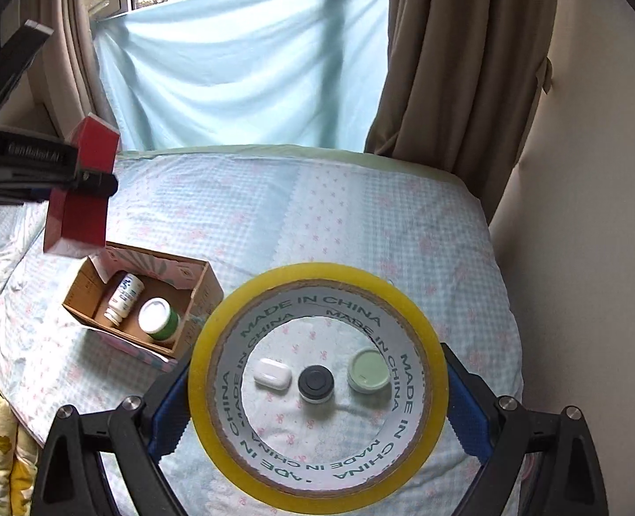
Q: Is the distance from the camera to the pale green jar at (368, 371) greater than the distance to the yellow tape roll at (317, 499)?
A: Yes
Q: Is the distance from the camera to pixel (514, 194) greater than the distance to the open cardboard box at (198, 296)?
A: Yes
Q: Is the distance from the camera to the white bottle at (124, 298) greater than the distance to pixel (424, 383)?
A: Yes
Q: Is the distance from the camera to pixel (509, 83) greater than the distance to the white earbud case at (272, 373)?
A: Yes
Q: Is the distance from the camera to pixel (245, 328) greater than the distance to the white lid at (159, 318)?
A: No
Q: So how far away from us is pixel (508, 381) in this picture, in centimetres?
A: About 35.8 cm
